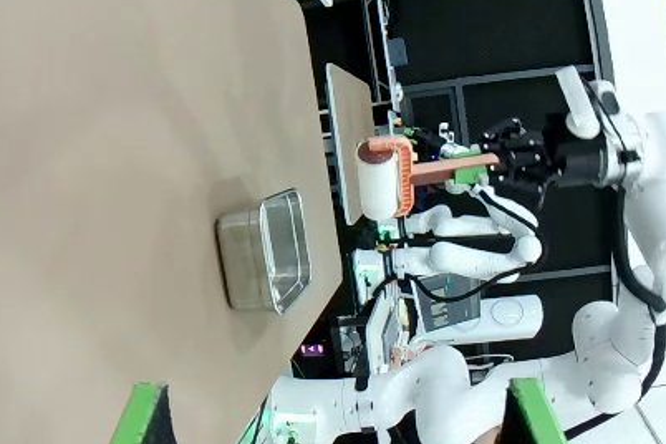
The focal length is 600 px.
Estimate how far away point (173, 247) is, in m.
0.520
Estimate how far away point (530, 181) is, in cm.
66.8
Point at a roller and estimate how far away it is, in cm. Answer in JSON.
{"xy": [378, 174], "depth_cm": 67.4}
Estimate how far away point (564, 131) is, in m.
0.652
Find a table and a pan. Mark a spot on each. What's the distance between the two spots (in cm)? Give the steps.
Table: pixel (2, 120), depth ~ 31.4 cm
Pan: pixel (264, 250), depth ~ 61.5 cm
Gap in the image plane ~ 15.2 cm
Depth gap = 61.5 - 31.4 = 30.1 cm
Total distance = sqrt(gap in the image plane**2 + depth gap**2) = sqrt(15.2**2 + 30.1**2) = 33.7 cm
